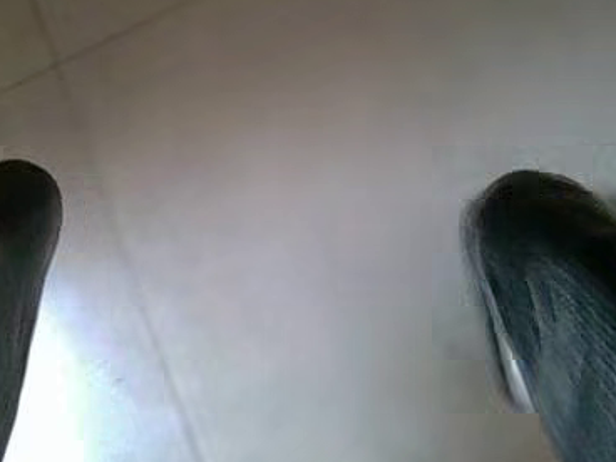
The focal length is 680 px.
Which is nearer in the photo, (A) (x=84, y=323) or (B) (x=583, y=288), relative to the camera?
(B) (x=583, y=288)

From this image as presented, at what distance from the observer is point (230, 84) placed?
2.320 ft

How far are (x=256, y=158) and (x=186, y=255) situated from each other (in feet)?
0.41

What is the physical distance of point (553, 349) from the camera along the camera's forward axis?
0.08 m

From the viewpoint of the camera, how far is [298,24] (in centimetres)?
70.1

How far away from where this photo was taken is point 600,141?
61.7 centimetres

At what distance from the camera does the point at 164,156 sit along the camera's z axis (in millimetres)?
709

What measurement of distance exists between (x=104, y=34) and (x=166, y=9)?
0.240 ft

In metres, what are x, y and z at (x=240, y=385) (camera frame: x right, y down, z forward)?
(-0.071, 0.158, 0.719)

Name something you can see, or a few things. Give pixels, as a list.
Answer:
- floor (352, 24)

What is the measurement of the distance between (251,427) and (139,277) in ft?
0.64

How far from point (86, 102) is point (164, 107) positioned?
8.9 cm

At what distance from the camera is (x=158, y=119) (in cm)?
71.1

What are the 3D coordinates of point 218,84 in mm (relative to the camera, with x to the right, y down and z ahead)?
(-94, -154, 708)

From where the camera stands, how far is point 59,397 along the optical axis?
2.486 ft

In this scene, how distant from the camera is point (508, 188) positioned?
0.324 ft

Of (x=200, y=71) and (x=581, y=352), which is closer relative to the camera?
(x=581, y=352)
